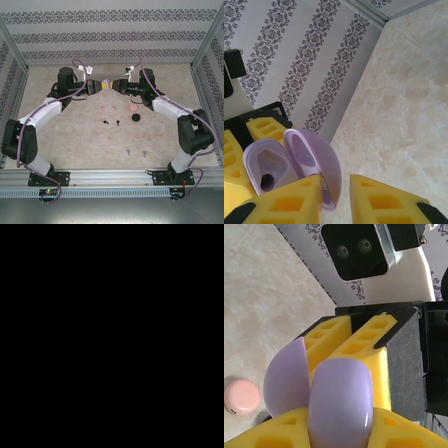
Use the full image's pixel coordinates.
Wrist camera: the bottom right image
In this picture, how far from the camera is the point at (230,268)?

Roughly 486mm.

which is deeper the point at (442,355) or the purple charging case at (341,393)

The point at (442,355).

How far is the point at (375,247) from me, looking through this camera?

Roughly 156mm.

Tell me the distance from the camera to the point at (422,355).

Roughly 157mm.

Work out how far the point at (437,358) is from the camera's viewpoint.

Roughly 156mm.

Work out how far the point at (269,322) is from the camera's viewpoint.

Roughly 488mm.

